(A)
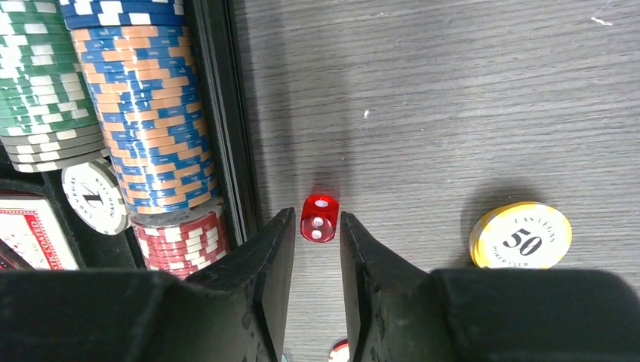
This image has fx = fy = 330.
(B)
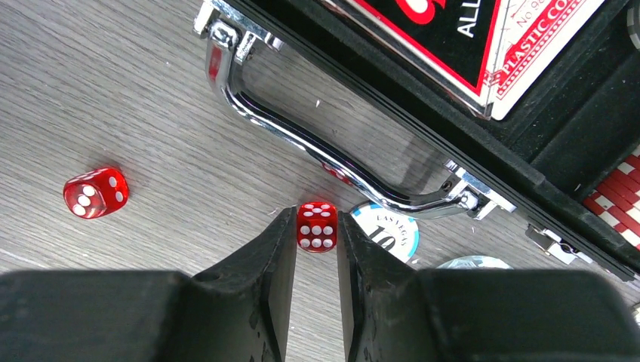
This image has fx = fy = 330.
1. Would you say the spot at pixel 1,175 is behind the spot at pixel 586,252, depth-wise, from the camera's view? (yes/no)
Yes
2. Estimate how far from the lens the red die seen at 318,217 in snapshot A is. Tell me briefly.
The red die seen at 318,217 in snapshot A sits about 14.9 cm away.
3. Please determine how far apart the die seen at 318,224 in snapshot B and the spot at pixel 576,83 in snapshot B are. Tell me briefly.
Roughly 11.5 cm in a straight line.
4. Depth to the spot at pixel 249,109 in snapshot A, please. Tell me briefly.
That's 15.5 cm.
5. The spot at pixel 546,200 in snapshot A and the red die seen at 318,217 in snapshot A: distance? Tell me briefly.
Straight line: 11.1 cm.
